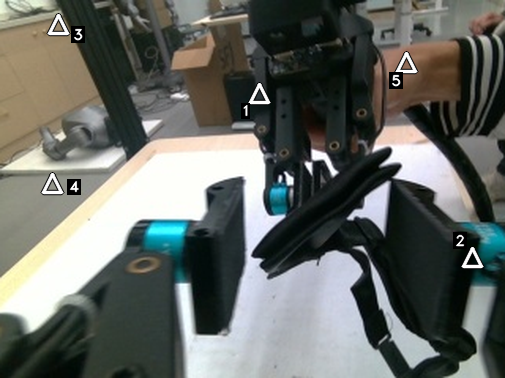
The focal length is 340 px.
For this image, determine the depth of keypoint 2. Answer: Approximately 0.07 metres.
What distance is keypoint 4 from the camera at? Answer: Approximately 2.22 metres.
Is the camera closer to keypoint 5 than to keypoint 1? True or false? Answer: False.
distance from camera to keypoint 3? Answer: Approximately 3.09 metres.
